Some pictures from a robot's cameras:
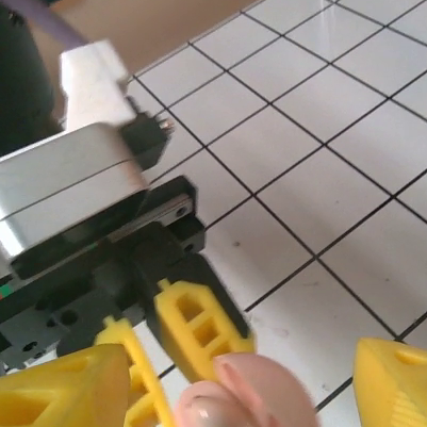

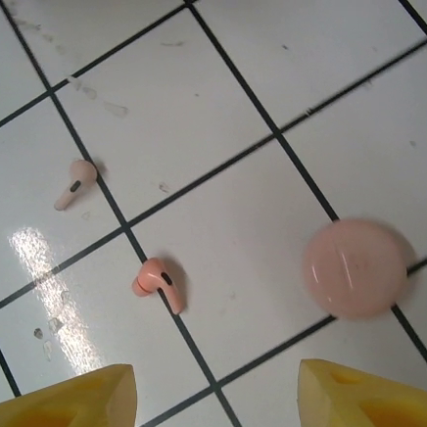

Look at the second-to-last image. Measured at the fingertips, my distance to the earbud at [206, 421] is 55mm.
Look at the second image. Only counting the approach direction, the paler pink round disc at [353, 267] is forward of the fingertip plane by 89mm.
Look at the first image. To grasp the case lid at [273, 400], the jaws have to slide right.
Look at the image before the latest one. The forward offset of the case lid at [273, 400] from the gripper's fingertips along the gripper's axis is 24mm.
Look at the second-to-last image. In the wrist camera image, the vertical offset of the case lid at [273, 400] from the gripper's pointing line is 42mm down.
